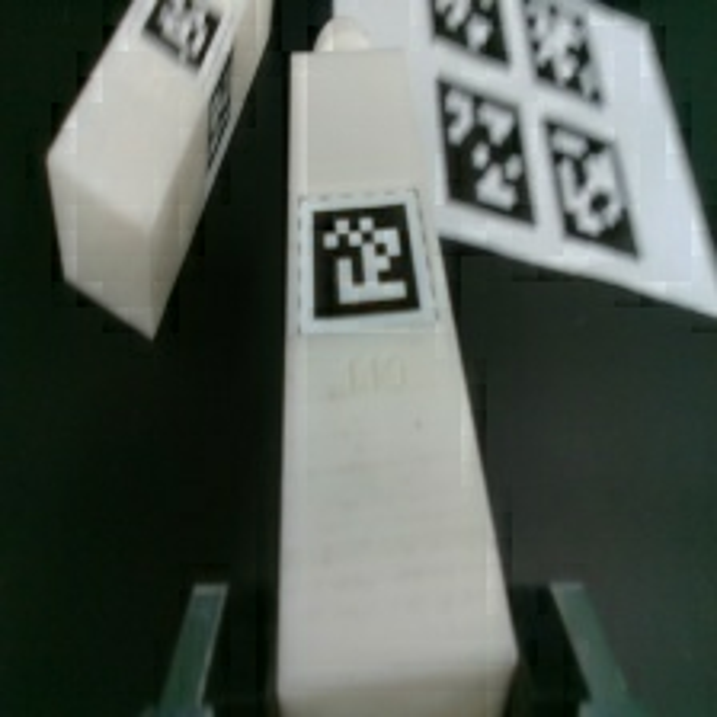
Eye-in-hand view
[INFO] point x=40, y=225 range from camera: 16.8 cm
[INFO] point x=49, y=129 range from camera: 18.1 cm
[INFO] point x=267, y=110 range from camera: 21.3 cm
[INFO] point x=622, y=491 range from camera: 20.3 cm
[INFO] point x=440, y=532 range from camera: 7.4 cm
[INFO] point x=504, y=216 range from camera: 23.4 cm
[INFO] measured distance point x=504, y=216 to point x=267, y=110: 11.0 cm
